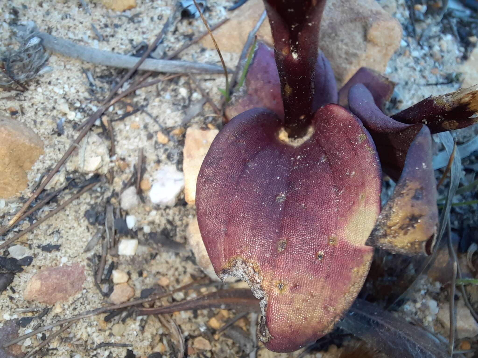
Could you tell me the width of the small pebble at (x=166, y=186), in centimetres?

0.9 cm

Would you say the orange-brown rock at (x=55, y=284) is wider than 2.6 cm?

No

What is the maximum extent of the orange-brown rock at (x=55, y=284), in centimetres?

2.0 cm

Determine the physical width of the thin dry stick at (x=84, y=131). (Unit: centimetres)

0.3 cm

